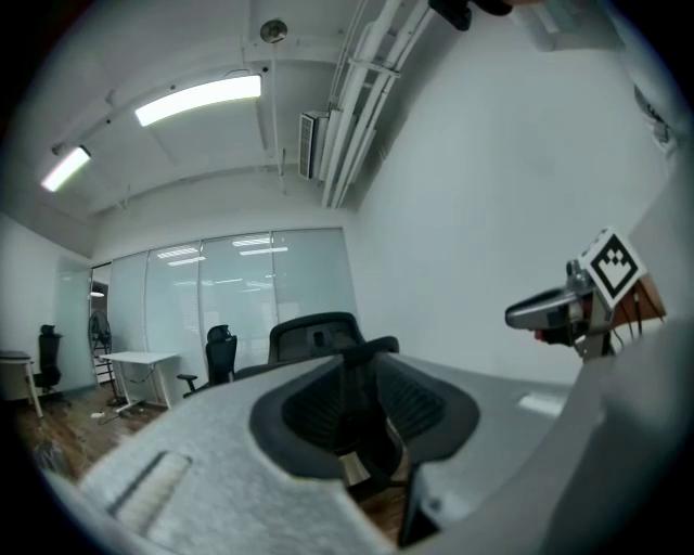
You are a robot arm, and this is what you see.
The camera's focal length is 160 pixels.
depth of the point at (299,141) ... 56.4 inches
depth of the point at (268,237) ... 83.7 inches
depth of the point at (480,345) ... 33.3 inches
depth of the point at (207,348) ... 44.4 inches
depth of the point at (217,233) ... 75.2 inches
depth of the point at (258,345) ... 71.6 inches
